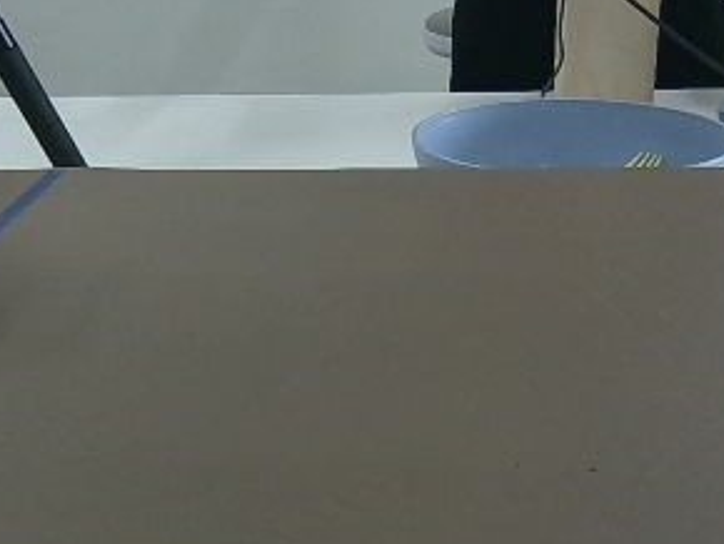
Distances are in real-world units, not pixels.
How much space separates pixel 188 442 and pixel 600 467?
122 millimetres

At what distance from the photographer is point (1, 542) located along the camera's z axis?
30.2cm

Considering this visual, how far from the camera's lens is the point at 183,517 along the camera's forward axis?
0.313 meters

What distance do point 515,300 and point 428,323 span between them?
0.041 m

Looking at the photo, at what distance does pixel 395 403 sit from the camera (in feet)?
1.229

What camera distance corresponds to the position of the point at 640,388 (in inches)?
15.04

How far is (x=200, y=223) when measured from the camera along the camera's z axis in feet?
1.809

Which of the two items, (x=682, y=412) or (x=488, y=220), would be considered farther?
(x=488, y=220)

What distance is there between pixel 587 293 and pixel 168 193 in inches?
9.34

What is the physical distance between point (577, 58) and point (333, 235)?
722mm

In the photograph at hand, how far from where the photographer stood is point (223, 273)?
1.597 ft

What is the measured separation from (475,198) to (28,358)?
253mm

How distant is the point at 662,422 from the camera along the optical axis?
360mm

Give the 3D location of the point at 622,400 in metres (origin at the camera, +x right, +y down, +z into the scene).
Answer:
(0.083, 0.041, 0.375)

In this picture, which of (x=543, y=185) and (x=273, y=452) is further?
(x=543, y=185)

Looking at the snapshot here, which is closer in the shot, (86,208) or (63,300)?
(63,300)

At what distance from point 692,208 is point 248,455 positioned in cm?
29.8

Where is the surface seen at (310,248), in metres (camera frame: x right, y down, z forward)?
(-0.023, -0.010, 0.515)

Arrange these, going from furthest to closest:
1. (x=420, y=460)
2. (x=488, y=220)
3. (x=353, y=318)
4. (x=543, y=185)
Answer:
(x=543, y=185) → (x=488, y=220) → (x=353, y=318) → (x=420, y=460)

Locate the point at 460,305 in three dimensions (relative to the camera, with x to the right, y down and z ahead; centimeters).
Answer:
(3.8, 1.3, 45.1)

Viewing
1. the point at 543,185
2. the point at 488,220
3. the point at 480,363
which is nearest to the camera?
the point at 480,363

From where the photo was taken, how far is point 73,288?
0.474 m

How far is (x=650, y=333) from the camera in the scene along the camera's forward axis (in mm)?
425
